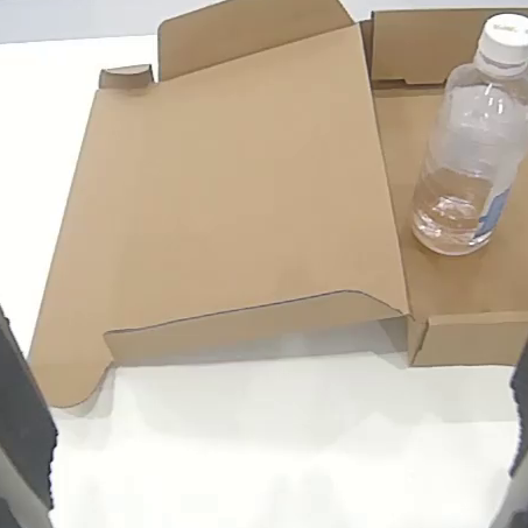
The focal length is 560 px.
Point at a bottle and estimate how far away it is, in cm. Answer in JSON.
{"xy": [488, 115], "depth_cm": 32.5}
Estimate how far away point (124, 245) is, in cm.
44.6
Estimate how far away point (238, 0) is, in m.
0.511
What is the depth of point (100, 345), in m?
0.398
